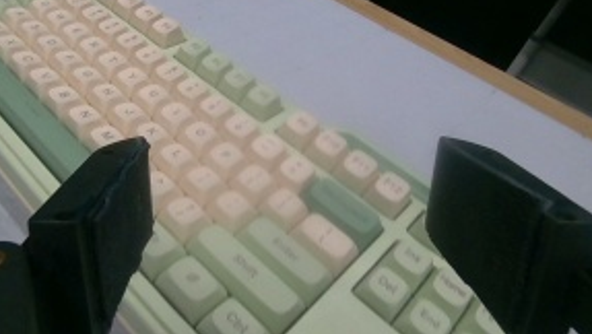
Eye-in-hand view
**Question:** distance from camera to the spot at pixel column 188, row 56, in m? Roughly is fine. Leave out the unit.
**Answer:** 0.26

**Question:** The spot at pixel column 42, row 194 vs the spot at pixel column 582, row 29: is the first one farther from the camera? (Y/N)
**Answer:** N

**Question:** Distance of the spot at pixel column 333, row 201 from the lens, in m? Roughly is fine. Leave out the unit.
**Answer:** 0.21

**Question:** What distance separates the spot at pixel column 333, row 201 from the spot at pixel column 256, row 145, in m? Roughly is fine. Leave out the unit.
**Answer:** 0.05

